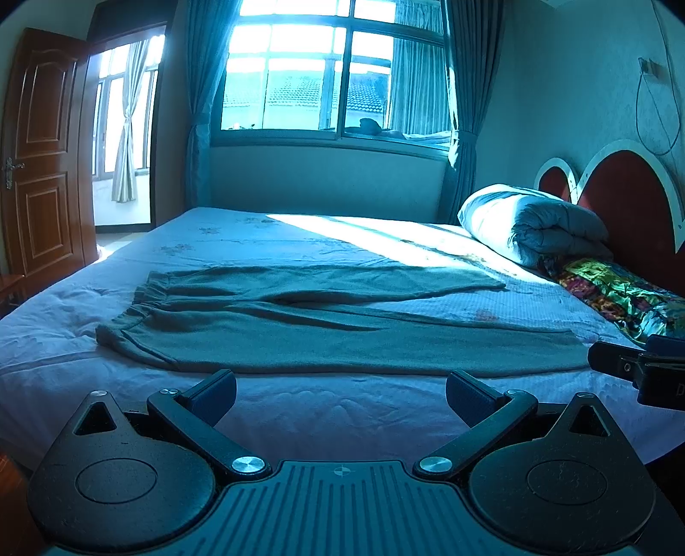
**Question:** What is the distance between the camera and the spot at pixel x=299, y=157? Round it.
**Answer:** 1.8 m.

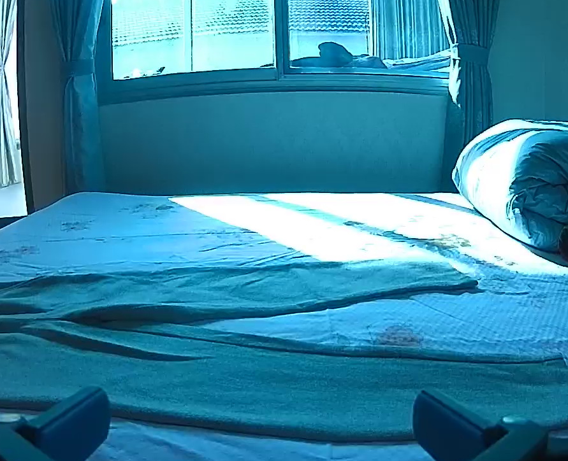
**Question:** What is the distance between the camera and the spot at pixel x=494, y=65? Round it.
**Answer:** 1.8 m.

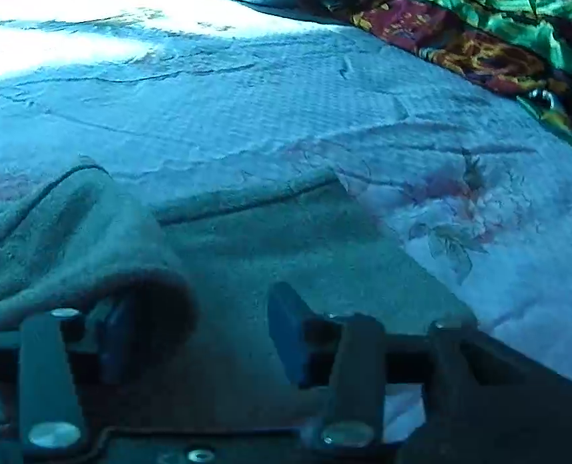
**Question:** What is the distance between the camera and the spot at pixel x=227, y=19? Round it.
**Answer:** 0.6 m.

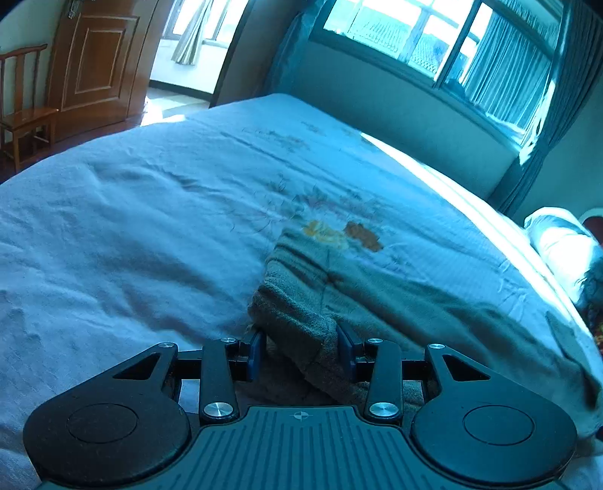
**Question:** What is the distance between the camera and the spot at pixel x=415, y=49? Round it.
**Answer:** 1.3 m.

